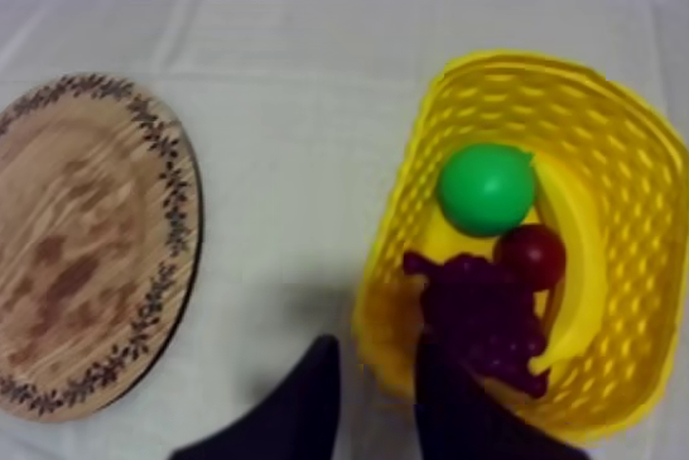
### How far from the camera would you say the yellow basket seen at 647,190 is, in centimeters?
30.5 cm

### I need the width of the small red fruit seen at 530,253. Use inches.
1.8 in

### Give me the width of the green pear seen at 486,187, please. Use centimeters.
6.5 cm

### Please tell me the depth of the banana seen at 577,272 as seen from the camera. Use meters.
0.314 m

